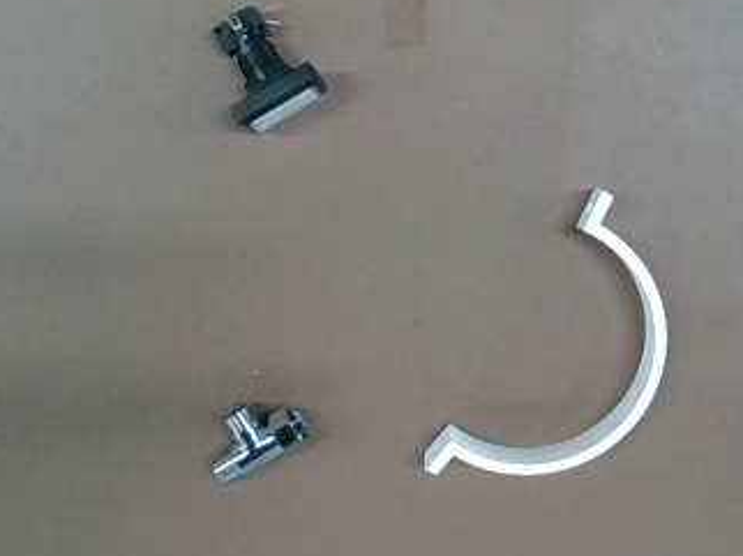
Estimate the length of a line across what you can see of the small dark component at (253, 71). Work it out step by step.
Physical size ≈ 6.4 cm
Edges: (215, 31), (293, 113)
Size in pixels = √((293 − 215)² + (113 − 31)²) = 113 px
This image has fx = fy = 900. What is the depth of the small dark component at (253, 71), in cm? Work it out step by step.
Depth = focal length × physical size ÷ size in pixels = 900 × 6.4 ÷ 113 = 51.0 cm
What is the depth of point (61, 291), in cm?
52.3
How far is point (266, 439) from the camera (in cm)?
52.6
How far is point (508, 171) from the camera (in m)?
0.520
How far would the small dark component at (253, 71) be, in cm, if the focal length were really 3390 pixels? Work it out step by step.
Depth = focal length × physical size ÷ size in pixels = 3390 × 6.4 ÷ 113 = 192.0 cm
